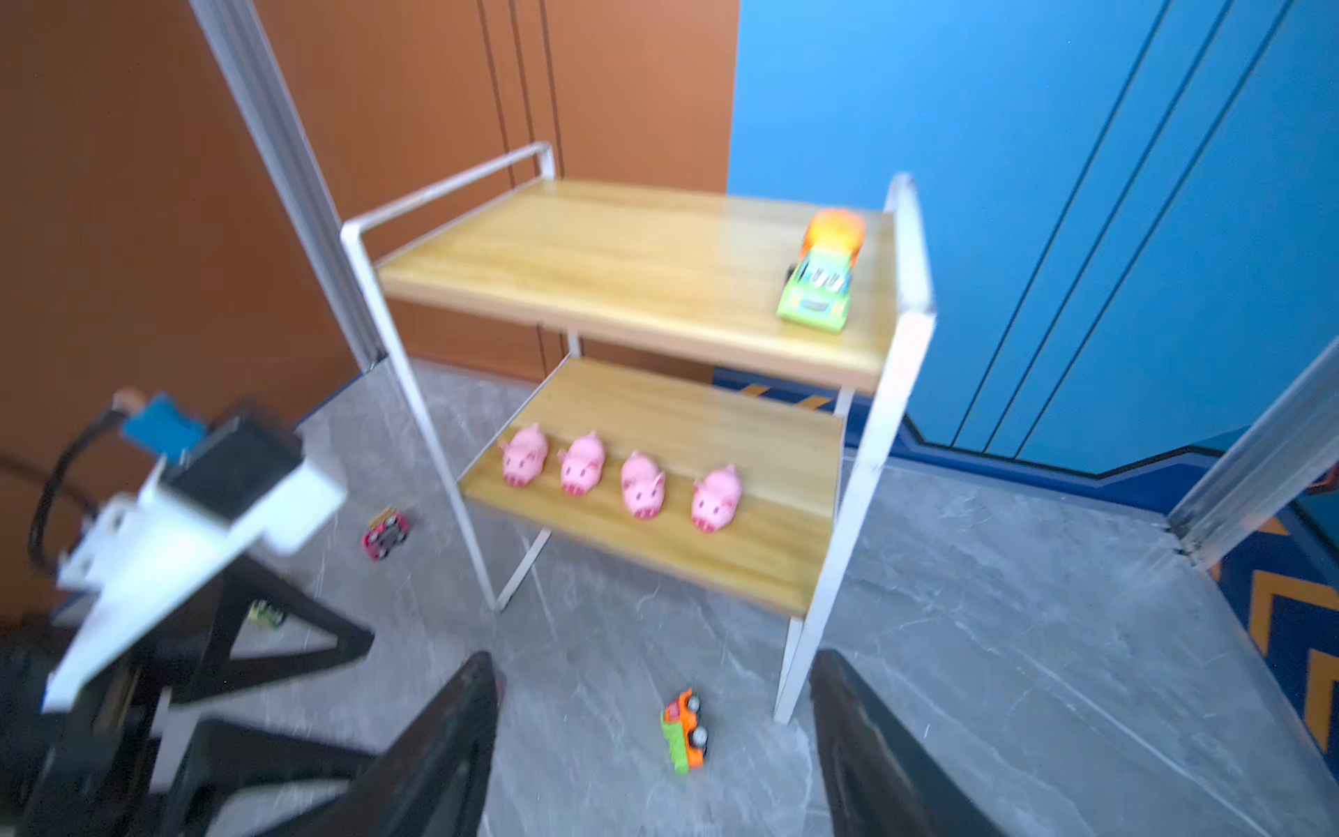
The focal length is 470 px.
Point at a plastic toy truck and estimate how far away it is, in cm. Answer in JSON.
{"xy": [816, 294], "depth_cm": 20.5}
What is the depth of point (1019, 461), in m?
0.60
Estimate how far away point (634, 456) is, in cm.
36.8
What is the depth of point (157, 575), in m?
0.15
